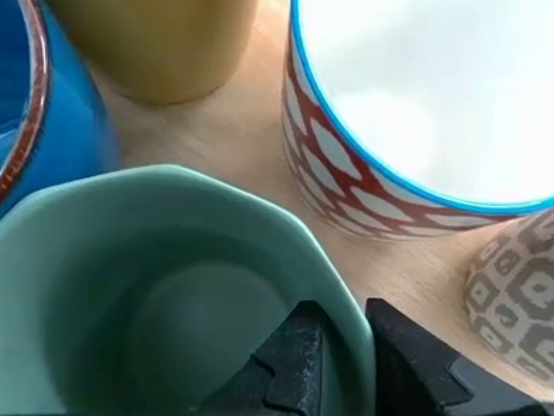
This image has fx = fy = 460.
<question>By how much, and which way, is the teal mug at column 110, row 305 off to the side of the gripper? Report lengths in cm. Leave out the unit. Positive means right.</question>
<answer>-6.4</answer>
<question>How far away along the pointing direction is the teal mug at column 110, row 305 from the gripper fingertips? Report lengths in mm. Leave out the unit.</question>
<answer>18</answer>
